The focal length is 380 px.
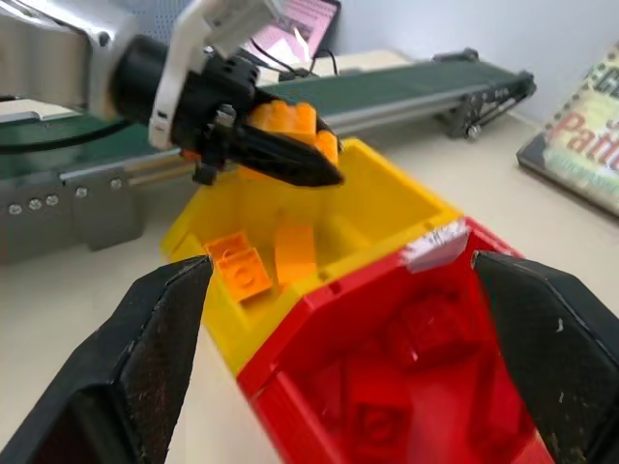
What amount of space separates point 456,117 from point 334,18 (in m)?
0.57

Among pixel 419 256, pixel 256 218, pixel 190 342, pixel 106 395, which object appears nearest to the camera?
pixel 106 395

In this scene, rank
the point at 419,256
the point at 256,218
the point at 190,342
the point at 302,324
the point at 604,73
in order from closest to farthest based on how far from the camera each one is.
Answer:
the point at 190,342, the point at 302,324, the point at 419,256, the point at 256,218, the point at 604,73

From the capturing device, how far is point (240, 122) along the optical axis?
0.731 feet

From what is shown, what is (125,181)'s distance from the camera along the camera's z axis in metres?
0.28

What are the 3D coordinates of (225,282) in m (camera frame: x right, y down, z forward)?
(-0.053, 0.034, 0.253)

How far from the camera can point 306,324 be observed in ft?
0.62

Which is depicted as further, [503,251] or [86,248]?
[86,248]

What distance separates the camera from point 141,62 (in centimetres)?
21.2

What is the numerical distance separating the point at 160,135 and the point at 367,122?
0.797 ft

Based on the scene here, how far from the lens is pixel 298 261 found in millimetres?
283

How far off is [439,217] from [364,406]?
0.13 m

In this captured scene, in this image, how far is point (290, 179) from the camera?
0.790 ft

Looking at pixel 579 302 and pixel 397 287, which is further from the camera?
pixel 397 287

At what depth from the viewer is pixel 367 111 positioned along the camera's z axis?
15.59 inches

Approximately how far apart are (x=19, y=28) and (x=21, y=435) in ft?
0.69

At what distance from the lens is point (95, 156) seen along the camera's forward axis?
0.28m

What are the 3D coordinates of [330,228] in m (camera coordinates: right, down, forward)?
(0.021, -0.003, 0.338)

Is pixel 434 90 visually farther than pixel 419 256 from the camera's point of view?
Yes

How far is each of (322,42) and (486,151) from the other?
59.5 cm

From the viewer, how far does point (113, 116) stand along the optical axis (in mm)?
231

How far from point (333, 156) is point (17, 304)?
0.24 m

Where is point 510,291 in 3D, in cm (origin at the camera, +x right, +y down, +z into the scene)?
(4.5, 1.3, 8.4)
